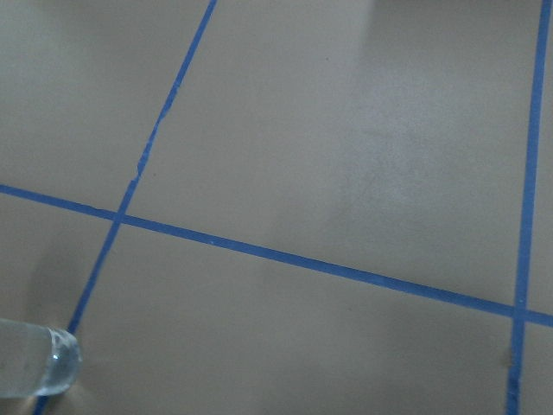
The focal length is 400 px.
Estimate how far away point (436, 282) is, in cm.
36.5
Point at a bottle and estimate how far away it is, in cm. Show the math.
Location: (41, 359)
Edge pixels: (41, 326), (41, 394)
Apparent size = 394 - 326 = 68 px
Physical size ≈ 5.9 cm
Distance from the camera = focal length · physical size / apparent size = 400 · 5.9 / 68 = 34.7 cm
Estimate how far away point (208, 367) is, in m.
0.368
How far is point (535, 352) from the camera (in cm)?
33.4
